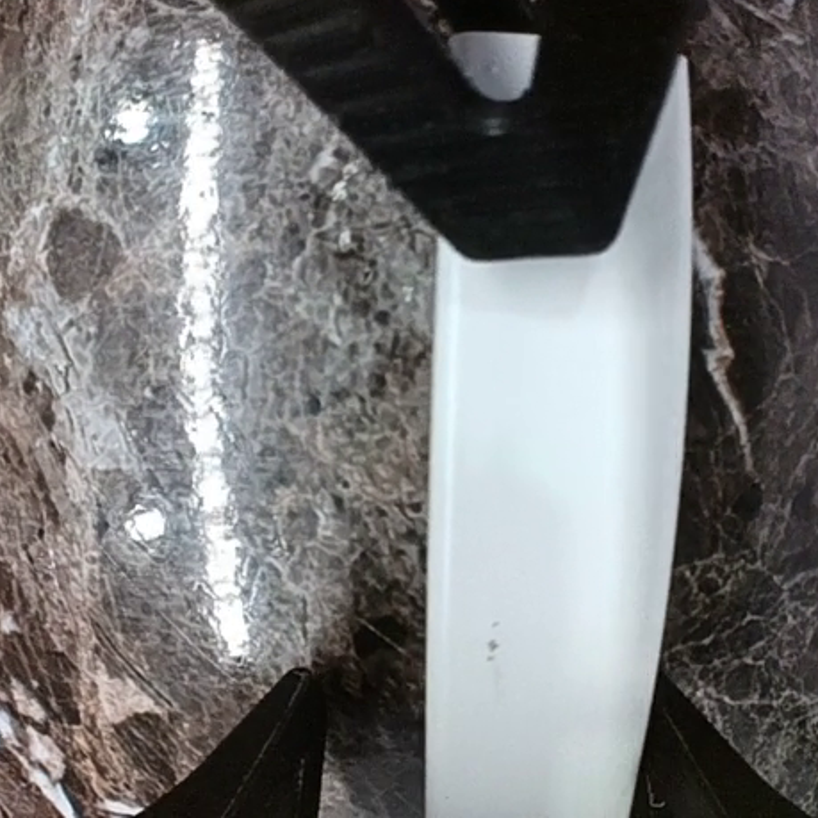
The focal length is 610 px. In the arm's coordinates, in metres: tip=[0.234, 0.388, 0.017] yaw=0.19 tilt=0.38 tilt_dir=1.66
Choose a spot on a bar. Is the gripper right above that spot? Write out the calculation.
Bar: pixel (553, 498)
Spot straight below the gripper: (477, 701)
Gap right in the image ≈ 0.008 m
Gap up in the image ≈ 0.042 m
Image right, in the arm's axes = (cos(yaw), sin(yaw)) = (cos(0.19), sin(0.19)) = (0.982, 0.189)
Image up, in the arm's axes = (-sin(yaw), cos(yaw)) = (-0.189, 0.982)
Move = gap right × image right + gap up × image up = 0.008 × (0.982, 0.189) + 0.042 × (-0.189, 0.982) = (0.000, 0.043) m
Target = tip + move = (0.234, 0.388) + (0.000, 0.043) = (0.234, 0.431) m
Length of the move = √(0.000² + 0.043²) = 0.043 m
Lined up (within 0.02 m)? 0.043 ≥ 0.02, so no
